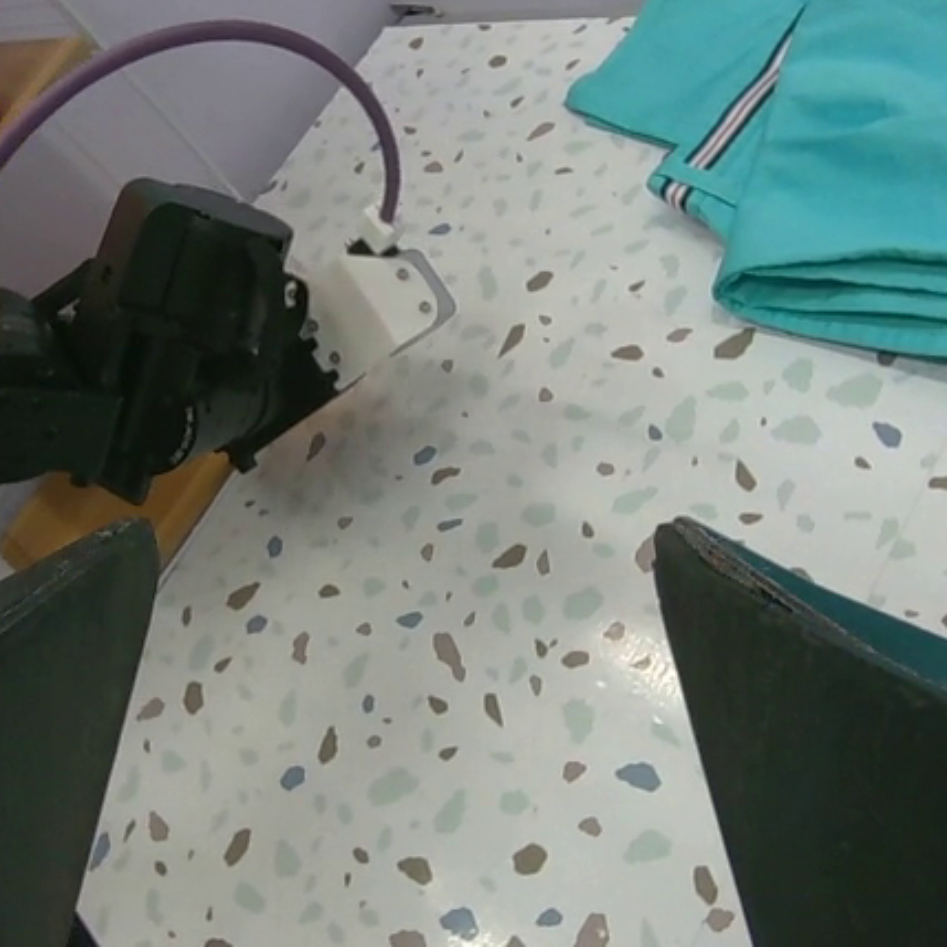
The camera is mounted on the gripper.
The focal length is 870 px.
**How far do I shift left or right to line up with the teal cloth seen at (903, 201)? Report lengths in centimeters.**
Maybe 23.2cm to the right.

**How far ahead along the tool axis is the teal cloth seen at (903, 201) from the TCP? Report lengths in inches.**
Around 10.1in to go.

